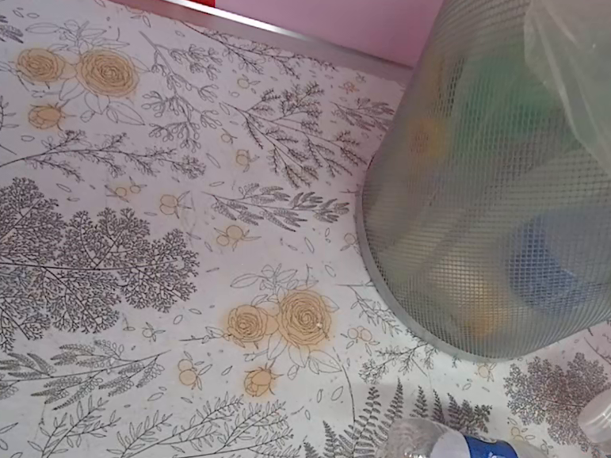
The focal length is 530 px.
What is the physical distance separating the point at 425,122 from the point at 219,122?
18.4 cm

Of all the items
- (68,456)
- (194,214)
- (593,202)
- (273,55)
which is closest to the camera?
(593,202)

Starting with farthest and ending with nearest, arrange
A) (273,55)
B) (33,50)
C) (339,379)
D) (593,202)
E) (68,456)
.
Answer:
(273,55) → (33,50) → (339,379) → (68,456) → (593,202)

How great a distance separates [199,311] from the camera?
14.92 inches

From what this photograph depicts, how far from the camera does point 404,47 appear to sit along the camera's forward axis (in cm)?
55.6

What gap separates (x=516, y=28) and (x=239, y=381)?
0.258m

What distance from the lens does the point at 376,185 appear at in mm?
413

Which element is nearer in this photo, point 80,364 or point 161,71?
point 80,364

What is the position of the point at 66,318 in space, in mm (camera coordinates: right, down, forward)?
(-142, 55, 359)

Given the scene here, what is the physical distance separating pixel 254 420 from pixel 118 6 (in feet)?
1.046

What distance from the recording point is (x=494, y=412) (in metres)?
0.394

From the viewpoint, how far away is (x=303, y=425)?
1.173 ft

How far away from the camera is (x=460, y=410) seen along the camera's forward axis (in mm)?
386

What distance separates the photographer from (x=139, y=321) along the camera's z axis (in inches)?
14.47

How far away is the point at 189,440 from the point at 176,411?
0.064 ft

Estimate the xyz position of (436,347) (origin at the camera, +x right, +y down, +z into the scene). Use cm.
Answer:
(10.5, 9.0, 40.9)

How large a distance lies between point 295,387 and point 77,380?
0.131 meters

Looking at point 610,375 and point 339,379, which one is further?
point 610,375

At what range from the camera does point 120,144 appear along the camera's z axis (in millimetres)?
425

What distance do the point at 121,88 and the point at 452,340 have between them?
30.0 cm

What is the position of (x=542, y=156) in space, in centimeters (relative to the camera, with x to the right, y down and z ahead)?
(11.2, -3.2, 24.4)

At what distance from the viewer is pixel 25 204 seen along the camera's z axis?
0.388 meters

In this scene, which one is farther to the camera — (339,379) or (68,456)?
(339,379)
